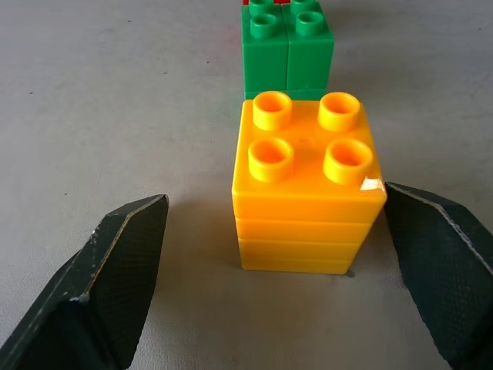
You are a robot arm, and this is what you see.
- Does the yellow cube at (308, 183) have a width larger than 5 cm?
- No
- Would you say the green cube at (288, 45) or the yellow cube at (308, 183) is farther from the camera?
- The green cube
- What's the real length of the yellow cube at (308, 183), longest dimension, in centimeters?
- 4.9 cm
